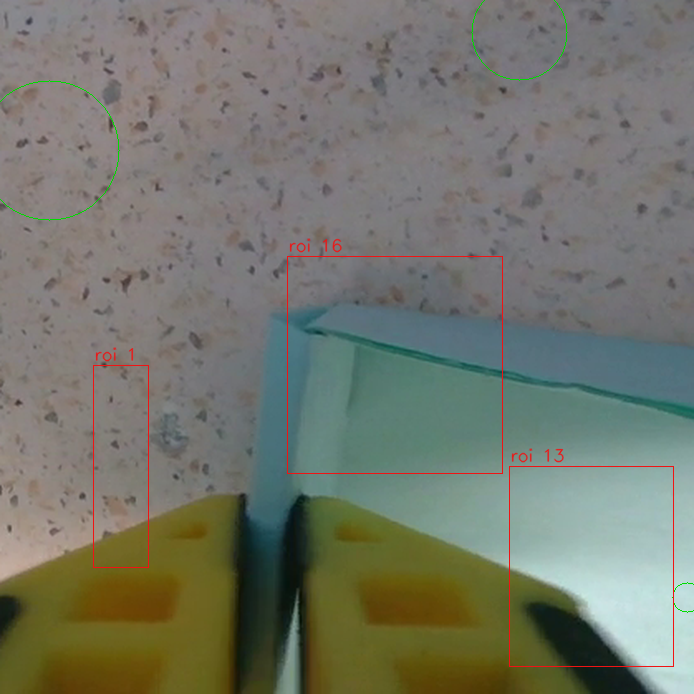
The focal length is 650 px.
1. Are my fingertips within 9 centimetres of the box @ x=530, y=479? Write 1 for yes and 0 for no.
1
